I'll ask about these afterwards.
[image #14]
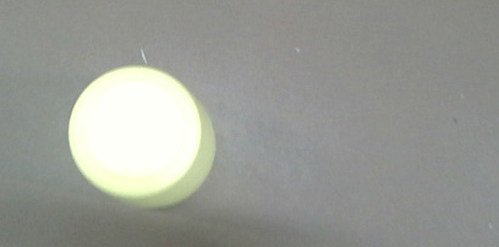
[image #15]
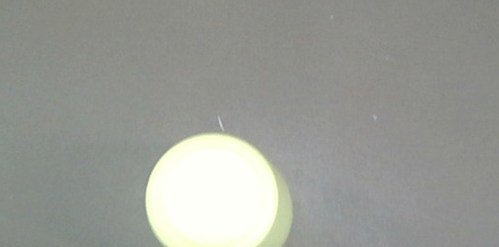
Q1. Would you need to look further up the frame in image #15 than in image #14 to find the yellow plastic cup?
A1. no

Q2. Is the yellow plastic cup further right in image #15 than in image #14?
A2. yes

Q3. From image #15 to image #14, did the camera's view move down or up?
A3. down

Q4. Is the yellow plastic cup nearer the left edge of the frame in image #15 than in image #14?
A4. no

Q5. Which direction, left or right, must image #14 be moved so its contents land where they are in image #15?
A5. right

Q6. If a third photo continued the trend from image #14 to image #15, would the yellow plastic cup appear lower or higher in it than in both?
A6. lower

